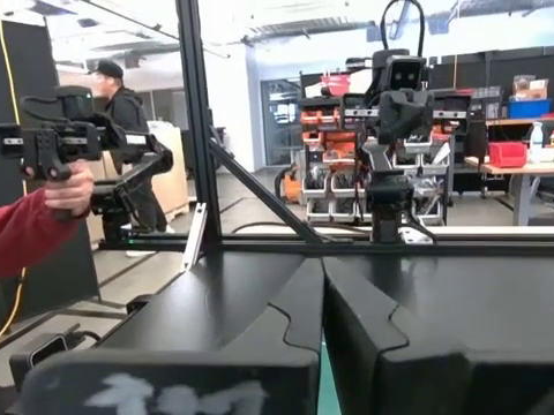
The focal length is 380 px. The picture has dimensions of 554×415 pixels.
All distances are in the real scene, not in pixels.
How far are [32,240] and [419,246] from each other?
25.60 inches

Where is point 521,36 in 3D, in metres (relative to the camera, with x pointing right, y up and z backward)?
(2.659, 1.867, -3.995)

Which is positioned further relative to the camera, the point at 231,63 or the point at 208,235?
the point at 231,63

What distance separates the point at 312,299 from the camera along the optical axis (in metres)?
0.08

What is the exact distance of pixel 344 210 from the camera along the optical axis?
2.33m

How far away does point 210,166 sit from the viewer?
758 millimetres

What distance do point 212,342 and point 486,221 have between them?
3.20 m

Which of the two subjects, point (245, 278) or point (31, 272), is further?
point (31, 272)

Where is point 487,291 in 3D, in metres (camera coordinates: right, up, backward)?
(0.306, -0.122, -0.533)

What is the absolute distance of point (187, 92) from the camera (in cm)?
73.1

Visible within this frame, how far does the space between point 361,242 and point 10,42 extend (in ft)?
7.02

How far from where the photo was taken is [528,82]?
3.57m

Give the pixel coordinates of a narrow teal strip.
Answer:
(328,391)

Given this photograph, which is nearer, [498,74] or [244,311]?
[244,311]

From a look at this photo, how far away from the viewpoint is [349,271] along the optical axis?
9.2 centimetres

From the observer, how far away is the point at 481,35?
161.61 inches

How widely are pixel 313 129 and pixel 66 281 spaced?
1.76 metres

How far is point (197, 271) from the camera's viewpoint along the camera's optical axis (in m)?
0.68
